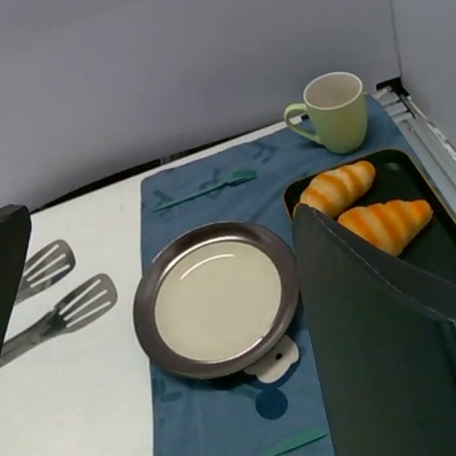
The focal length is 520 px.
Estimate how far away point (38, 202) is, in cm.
98.3
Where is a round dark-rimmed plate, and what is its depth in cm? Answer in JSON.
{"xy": [223, 315], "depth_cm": 64.5}
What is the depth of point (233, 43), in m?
0.787
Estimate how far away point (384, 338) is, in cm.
8.8
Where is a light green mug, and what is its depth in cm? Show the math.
Location: (333, 102)
Edges: (316, 141), (350, 73)
Span in the image = sqrt((350 - 316)^2 + (141 - 73)^2) = 76 px
True span: about 11.2 cm
Distance = focal length * true span / span in the image = 520 * 11.2 / 76 = 76.6 cm
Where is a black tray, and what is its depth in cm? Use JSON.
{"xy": [440, 249], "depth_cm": 60.6}
